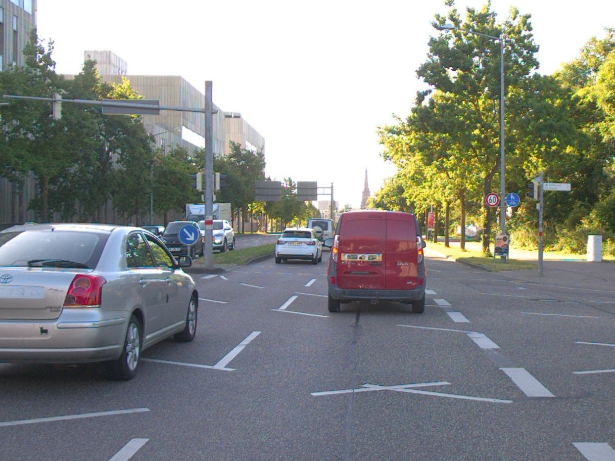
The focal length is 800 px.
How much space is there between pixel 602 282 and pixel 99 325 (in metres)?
20.9

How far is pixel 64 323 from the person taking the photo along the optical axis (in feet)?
21.6

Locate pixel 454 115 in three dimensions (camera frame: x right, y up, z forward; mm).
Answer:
(6924, 5173, 37145)

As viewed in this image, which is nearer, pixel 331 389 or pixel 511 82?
pixel 331 389

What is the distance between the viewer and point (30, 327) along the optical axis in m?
6.59

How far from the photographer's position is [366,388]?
7372mm

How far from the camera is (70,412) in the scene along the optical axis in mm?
6590

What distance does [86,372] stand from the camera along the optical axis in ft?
24.3

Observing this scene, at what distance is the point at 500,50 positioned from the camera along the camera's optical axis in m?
37.1

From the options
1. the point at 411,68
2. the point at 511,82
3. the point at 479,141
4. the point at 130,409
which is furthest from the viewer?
the point at 411,68

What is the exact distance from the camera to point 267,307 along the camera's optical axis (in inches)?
585

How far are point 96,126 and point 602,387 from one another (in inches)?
2014

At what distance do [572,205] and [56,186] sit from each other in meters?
38.4

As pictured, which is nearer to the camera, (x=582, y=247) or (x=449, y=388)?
(x=449, y=388)

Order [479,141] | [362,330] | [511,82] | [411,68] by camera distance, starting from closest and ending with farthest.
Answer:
[362,330], [511,82], [479,141], [411,68]

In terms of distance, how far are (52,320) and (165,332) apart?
102 inches

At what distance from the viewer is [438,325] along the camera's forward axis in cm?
1208

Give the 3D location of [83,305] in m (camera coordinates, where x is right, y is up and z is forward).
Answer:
(-1.82, -0.58, 6.73)

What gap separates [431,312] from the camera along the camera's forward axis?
14108mm

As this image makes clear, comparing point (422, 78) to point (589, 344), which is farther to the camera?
point (422, 78)

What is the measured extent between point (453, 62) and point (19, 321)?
3381 centimetres

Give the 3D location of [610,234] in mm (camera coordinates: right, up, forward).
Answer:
(15856, -210, 40642)

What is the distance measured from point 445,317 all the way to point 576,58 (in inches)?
2186
